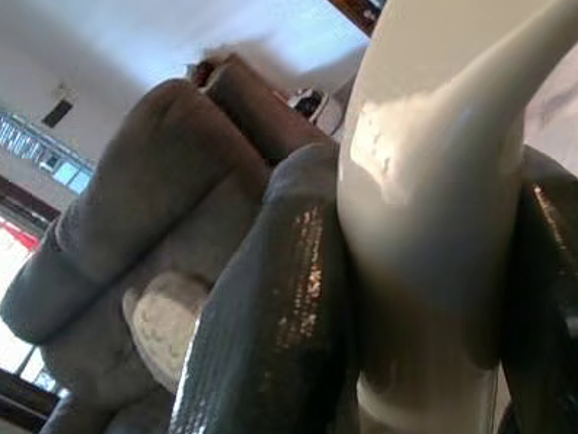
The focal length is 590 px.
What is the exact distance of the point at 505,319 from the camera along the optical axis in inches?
2.75

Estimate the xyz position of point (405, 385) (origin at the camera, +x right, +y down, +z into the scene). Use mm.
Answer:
(16, 23, 81)

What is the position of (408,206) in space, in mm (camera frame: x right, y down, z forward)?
(13, -1, 63)

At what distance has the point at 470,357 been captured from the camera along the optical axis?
0.247 feet

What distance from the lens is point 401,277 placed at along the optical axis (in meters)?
0.068

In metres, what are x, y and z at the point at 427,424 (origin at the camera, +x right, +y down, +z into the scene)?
(0.020, 0.030, 0.085)

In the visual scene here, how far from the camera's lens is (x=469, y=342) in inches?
2.88

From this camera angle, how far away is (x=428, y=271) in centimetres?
6.7

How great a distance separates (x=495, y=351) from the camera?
76 millimetres

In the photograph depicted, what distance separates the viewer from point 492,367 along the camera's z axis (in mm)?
79

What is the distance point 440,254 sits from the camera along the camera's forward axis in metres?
0.064

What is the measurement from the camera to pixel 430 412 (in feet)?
0.273
